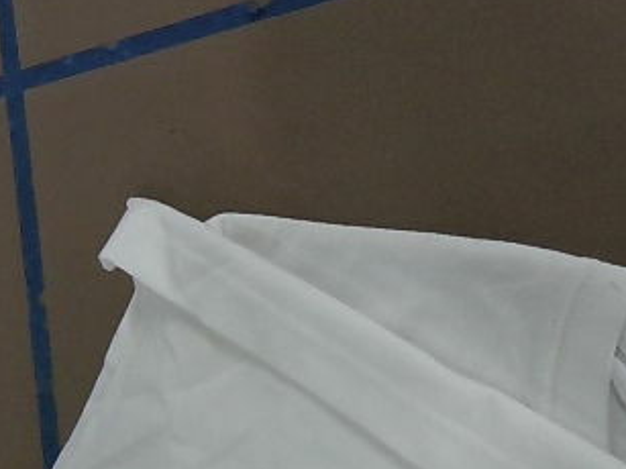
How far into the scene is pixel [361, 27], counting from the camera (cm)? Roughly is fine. approx. 38 cm
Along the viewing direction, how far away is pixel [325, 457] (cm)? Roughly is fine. approx. 37 cm
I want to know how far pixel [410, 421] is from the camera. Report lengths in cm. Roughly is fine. approx. 36 cm
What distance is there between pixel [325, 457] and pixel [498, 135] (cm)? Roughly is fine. approx. 14 cm
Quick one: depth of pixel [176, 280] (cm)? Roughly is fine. approx. 40 cm
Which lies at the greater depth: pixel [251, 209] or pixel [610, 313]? pixel [251, 209]
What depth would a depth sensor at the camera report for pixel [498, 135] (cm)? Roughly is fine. approx. 36 cm
